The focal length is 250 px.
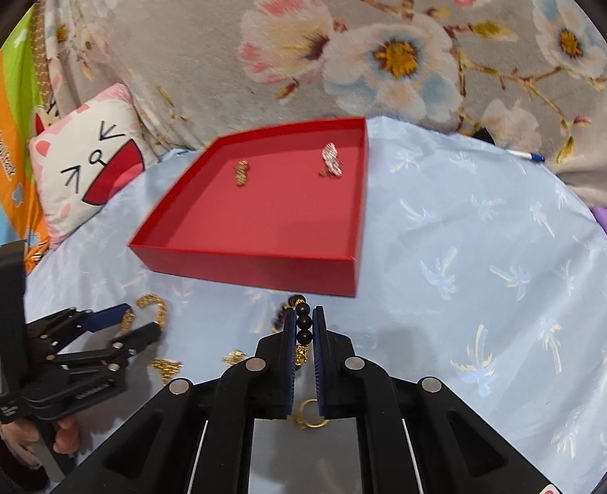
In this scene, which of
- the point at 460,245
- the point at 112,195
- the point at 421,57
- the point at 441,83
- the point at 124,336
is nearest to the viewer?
the point at 124,336

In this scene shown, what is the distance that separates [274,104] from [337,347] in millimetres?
447

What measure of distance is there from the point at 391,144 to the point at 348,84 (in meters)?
0.13

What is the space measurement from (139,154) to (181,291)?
462mm

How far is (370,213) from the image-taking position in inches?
10.01

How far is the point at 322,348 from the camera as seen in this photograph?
0.280ft

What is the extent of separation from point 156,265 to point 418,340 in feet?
0.86

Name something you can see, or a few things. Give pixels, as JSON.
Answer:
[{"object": "gold ring", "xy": [311, 416]}, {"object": "pen", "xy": [527, 155]}, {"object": "bangle", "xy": [157, 306]}]

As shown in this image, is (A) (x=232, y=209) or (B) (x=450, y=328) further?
(A) (x=232, y=209)

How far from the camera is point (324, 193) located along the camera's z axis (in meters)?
0.28

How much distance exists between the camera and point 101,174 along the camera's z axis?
1.362 feet

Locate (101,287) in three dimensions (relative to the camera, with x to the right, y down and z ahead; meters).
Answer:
(-0.275, 0.052, 0.252)

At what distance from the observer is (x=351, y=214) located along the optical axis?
24.9 centimetres

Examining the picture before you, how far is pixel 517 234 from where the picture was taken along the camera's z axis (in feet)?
0.64

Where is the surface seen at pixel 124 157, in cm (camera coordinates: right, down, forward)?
(-42.3, -21.5, 44.7)

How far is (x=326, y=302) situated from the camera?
193 millimetres

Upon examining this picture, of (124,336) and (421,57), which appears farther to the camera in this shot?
(421,57)

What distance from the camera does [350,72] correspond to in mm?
316
